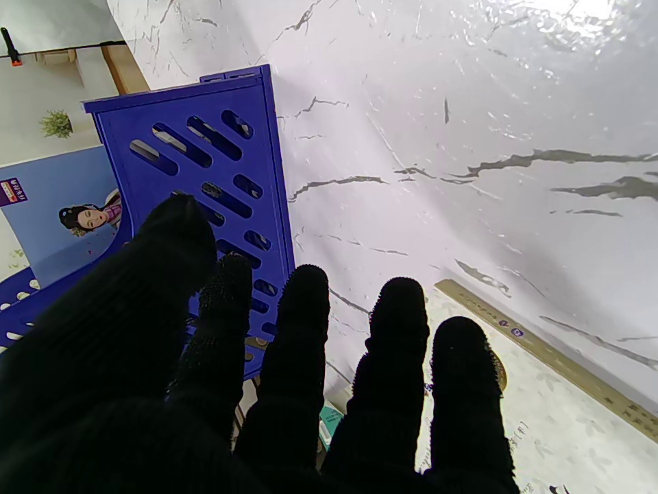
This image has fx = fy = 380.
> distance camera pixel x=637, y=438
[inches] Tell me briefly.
5.0in from the camera.
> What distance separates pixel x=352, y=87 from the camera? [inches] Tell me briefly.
It's 7.9in away.
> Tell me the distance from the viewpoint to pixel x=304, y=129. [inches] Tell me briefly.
Maybe 9.9in.
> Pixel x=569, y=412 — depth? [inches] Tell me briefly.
I'd say 5.7in.
